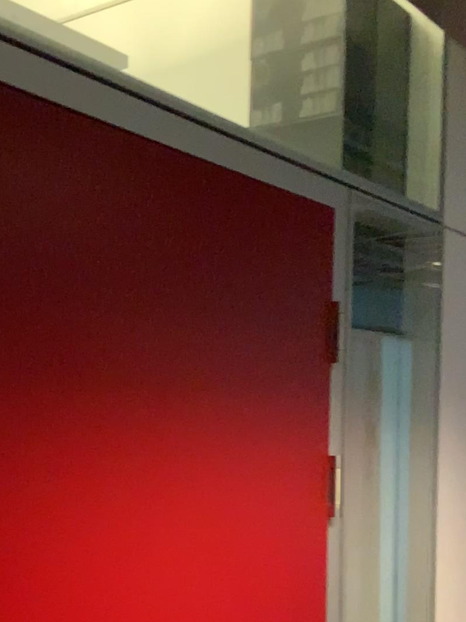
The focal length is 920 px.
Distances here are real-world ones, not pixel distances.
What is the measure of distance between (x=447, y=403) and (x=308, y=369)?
2.27 feet

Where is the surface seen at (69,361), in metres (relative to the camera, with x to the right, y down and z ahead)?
(-0.22, 0.07, 1.22)

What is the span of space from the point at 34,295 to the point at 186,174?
1.29ft

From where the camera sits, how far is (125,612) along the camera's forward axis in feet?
4.28

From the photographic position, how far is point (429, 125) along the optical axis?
7.75 feet

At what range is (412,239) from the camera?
7.60ft

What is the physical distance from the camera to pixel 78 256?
4.10 feet

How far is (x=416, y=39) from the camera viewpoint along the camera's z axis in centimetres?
236

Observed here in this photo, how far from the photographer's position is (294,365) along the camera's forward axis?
5.62ft

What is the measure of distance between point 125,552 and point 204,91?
1850 millimetres

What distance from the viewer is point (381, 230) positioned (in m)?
2.25

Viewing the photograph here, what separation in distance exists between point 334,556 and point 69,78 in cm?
111

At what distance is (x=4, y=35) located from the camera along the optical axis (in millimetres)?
1163

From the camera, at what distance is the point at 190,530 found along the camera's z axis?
4.72 feet

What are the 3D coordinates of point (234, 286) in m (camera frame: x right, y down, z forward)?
(0.00, -0.04, 1.56)

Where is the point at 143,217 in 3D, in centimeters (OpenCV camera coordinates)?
(-13, -14, 137)
